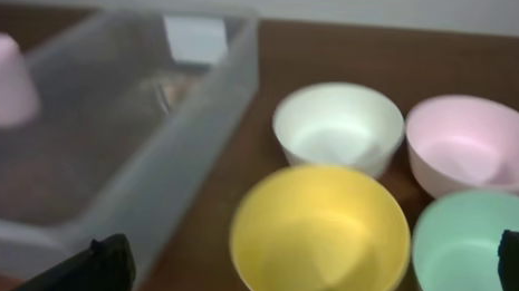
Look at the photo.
choose one, left or right: which side of the cup is the yellow bowl located at (319, 240) on in the picture?
A. right
B. left

B

fingertips past the cup after moving the gripper 10 centimetres forward?
A. Yes
B. No

B

